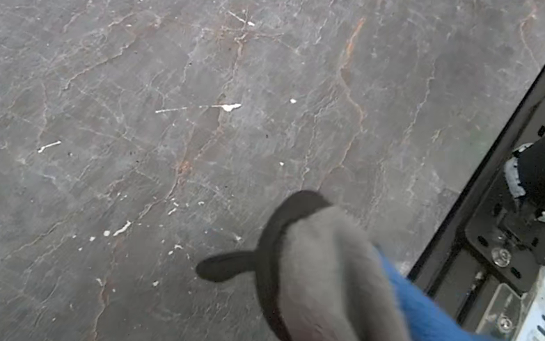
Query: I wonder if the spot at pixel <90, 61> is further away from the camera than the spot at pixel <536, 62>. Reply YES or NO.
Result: NO
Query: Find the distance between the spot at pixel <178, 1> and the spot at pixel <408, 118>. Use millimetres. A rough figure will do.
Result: About 225 millimetres, straight-line.
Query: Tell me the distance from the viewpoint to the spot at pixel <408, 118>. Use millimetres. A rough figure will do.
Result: Close to 430 millimetres.
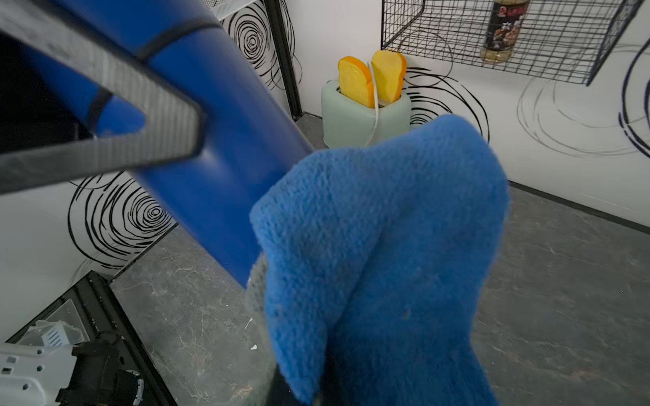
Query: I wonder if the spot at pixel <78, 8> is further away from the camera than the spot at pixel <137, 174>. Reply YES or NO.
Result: NO
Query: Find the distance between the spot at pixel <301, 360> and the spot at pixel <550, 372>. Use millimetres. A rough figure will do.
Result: About 512 millimetres, straight-line.
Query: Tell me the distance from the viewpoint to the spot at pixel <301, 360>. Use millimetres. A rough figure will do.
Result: Close to 66 millimetres.
